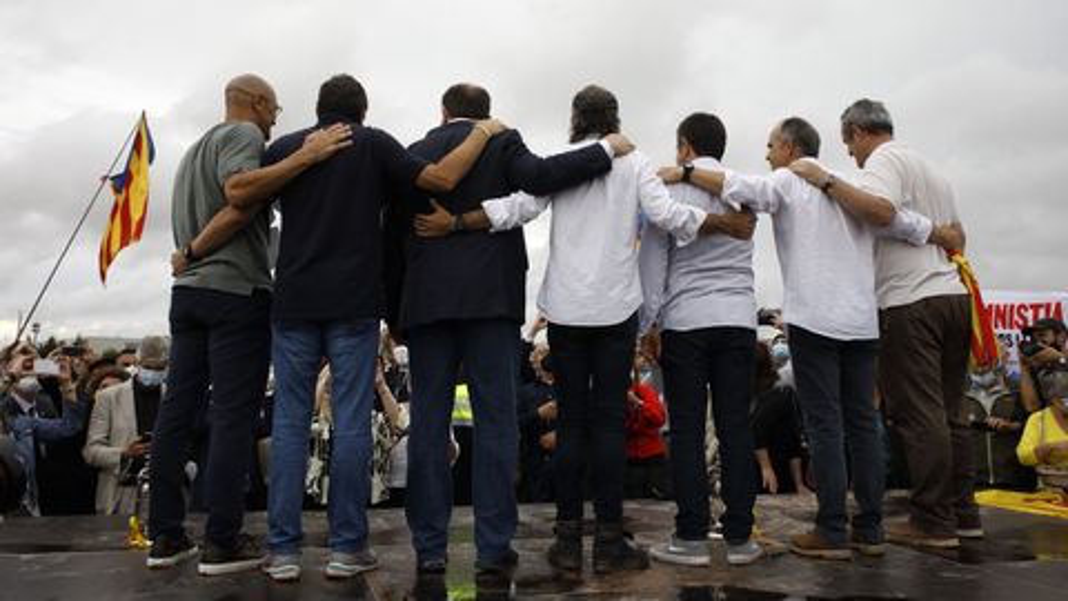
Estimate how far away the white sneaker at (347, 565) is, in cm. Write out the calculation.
Opposite edges: (324, 567), (378, 562)
Physical span across the view ≈ 22.4 cm
Span in pixels = sqrt((378 - 324)^2 + (567 - 562)^2) = 54 px
Focal length ≈ 870 px
Depth = focal length * physical span / span in pixels = 870 * 22.4 / 54 = 360.9 cm
